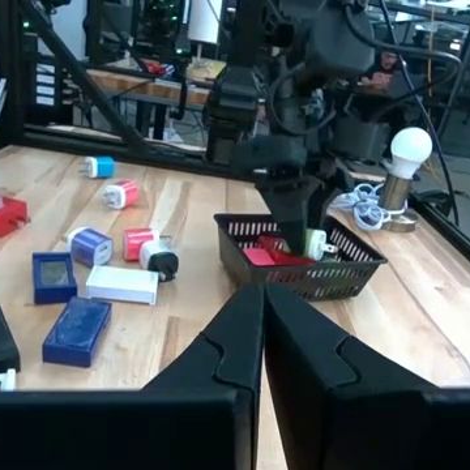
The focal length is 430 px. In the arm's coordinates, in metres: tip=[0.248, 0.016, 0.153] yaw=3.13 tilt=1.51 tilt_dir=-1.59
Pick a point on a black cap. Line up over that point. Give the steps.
Black cap: at (163, 263)
Where the gripper would land: below the image
Gap right in the image ≈ -0.059 m
Gap up in the image ≈ 0.275 m
Image right, in the arm's axes = (cos(yaw), sin(yaw)) = (cos(3.13), sin(3.13)) = (-1.000, 0.012)
Image up, in the arm's axes = (-sin(yaw), cos(yaw)) = (-0.012, -1.000)
Move = gap right · image right + gap up · image up = -0.059 · (-1.000, 0.012) + 0.275 · (-0.012, -1.000) = (0.056, -0.276) m
New position = tip + move = (0.248, 0.016) + (0.056, -0.276) = (0.304, -0.260) m
Length of the move = √(0.056² + (-0.276)²) = 0.282 m
Already lined up (within 0.02 m)? 0.282 ≥ 0.02, so no
